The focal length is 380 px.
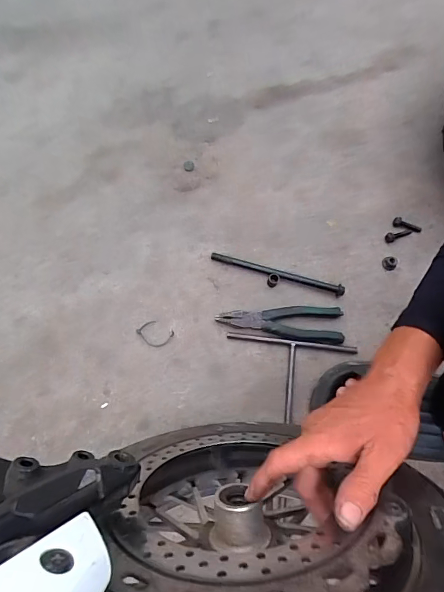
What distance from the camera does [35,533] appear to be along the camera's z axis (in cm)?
20.3

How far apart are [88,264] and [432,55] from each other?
0.786 meters

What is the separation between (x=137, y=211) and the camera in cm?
62.2

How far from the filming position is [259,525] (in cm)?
31.6

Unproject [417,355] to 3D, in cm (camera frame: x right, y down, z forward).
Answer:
(16.3, 4.9, 31.8)

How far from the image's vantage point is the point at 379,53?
0.760m

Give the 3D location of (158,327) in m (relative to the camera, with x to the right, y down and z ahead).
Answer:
(-0.094, 0.047, 0.569)

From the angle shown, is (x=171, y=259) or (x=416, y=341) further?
(x=171, y=259)

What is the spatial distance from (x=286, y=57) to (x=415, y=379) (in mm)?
677

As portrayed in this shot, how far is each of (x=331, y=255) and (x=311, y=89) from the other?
0.334 meters

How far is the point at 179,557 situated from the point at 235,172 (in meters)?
0.564

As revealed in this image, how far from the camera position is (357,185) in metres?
0.668

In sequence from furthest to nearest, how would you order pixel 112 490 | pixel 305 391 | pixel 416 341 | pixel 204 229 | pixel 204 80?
pixel 204 80 > pixel 204 229 > pixel 305 391 > pixel 416 341 > pixel 112 490

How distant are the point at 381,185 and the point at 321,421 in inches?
19.98

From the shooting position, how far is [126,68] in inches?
27.59

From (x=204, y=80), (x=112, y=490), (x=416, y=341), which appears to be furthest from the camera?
(x=204, y=80)

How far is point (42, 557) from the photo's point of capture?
0.184 meters

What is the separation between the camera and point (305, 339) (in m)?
0.568

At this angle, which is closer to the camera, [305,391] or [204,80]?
[305,391]

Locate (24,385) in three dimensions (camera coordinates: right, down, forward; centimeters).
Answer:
(-27.9, 12.7, 53.8)

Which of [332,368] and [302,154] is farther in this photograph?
[302,154]

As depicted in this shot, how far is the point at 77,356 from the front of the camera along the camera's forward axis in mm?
550

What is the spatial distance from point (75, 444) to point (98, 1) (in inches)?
31.25
